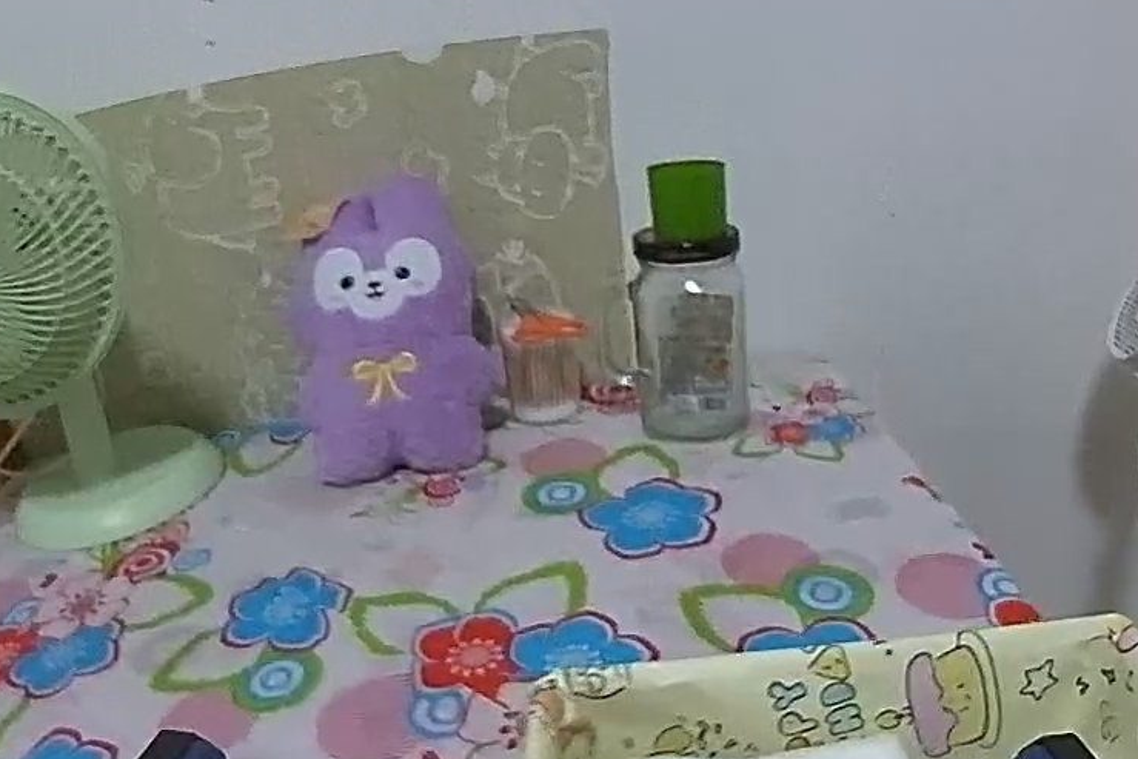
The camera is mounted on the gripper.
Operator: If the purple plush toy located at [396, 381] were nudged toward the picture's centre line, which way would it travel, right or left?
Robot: Right
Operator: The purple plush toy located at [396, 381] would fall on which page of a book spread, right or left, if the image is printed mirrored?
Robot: Right
